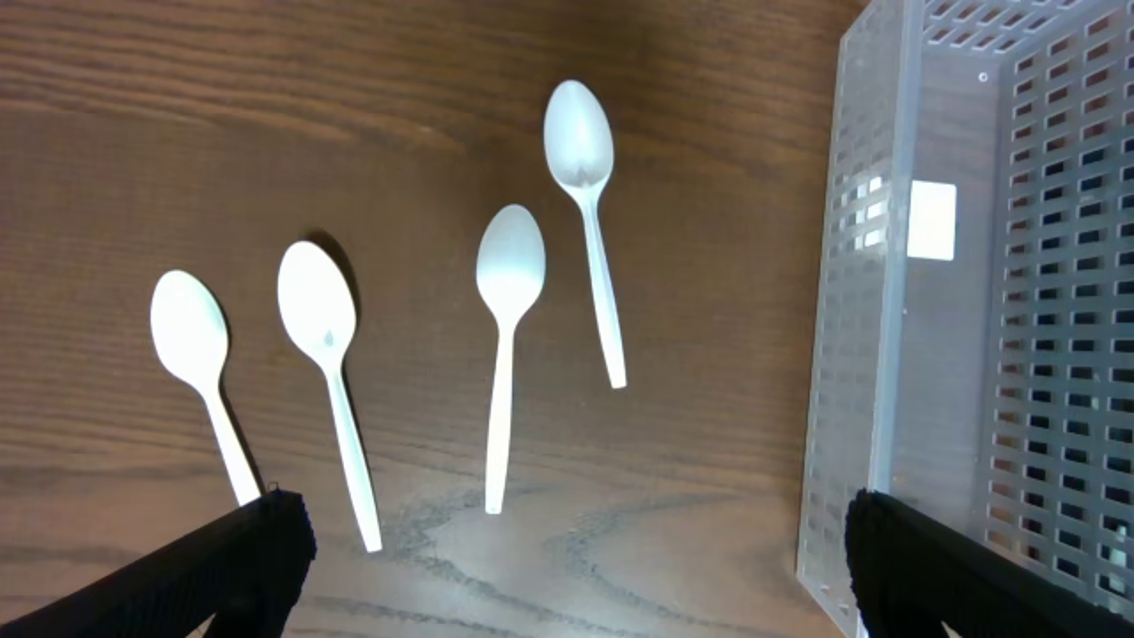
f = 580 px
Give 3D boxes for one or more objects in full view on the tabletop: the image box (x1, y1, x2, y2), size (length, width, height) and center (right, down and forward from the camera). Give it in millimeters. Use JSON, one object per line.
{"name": "white plastic spoon", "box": [544, 80, 627, 388], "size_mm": [167, 36, 15], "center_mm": [19, -46, 317]}

